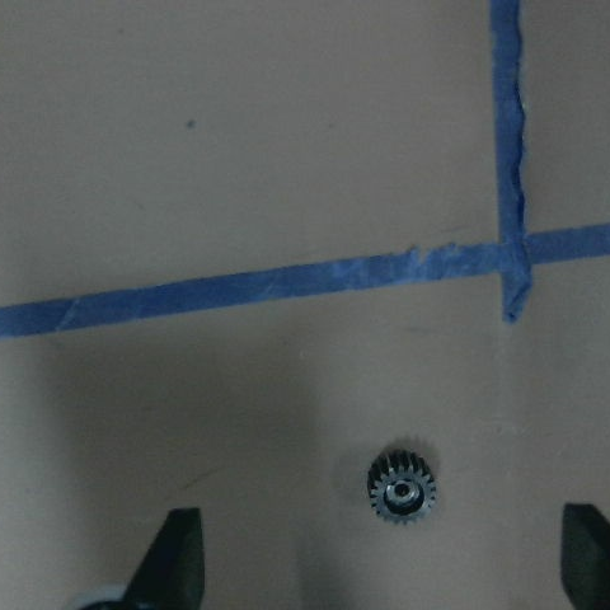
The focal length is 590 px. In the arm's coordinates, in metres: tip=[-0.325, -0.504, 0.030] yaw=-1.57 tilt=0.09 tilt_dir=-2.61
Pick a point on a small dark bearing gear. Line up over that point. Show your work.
Small dark bearing gear: pixel (400, 479)
Where the gripper would land: (366, 463)
Offset right in the picture ≈ 0.011 m
Offset up in the picture ≈ -0.004 m
Picture right, in the arm's axes = (cos(yaw), sin(yaw)) = (cos(-1.57), sin(-1.57)) = (0.001, -1.000)
Picture up, in the arm's axes = (-sin(yaw), cos(yaw)) = (1.000, 0.001)
Move = offset right × picture right + offset up × picture up = 0.011 × (0.001, -1.000) + (-0.004) × (1.000, 0.001) = (-0.004, -0.011) m
Target = tip + move = (-0.325, -0.504) + (-0.004, -0.011) = (-0.329, -0.515) m
Length of the move = √((-0.004)² + (-0.011)²) = 0.012 m
Already lined up (within 0.02 m)? 0.012 < 0.02, so yes
